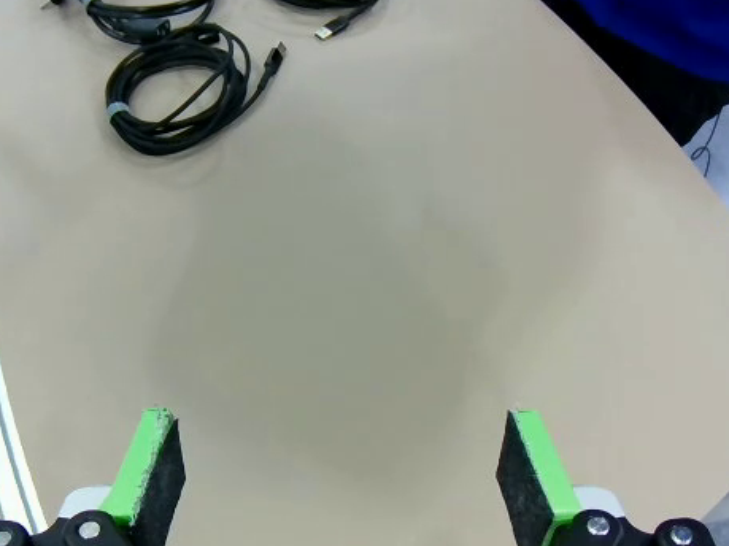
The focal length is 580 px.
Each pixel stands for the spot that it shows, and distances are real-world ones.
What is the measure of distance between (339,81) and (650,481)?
400 mm

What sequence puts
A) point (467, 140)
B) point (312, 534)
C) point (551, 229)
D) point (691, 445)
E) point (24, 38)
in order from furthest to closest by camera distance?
1. point (24, 38)
2. point (467, 140)
3. point (551, 229)
4. point (691, 445)
5. point (312, 534)

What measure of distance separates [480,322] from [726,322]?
0.709ft

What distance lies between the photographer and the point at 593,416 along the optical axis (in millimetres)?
361

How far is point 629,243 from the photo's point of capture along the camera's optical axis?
42.6 cm

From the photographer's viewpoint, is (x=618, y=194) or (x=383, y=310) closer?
(x=383, y=310)

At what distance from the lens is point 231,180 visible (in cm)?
42.5

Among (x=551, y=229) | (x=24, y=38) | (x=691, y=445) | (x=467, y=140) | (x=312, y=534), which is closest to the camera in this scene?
(x=312, y=534)

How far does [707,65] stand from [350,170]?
49.9 centimetres

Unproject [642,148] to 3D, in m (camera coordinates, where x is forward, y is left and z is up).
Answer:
(0.474, -0.254, 0.113)

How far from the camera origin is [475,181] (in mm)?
440

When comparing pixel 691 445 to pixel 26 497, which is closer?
pixel 691 445

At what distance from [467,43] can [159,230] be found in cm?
33.4

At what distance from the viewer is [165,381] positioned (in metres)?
0.35

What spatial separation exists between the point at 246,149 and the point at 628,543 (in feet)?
1.32

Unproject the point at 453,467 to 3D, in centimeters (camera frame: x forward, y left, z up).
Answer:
(34.1, -5.6, -12.0)

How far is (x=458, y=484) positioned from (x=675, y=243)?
10.65 inches

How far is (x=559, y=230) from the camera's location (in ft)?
1.40

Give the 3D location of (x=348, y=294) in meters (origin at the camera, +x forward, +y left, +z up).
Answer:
(0.389, 0.011, -0.015)

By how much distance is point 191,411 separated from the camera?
0.34m

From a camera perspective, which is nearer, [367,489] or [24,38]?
[367,489]

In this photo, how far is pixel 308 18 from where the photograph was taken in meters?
0.52

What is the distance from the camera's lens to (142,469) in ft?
0.34
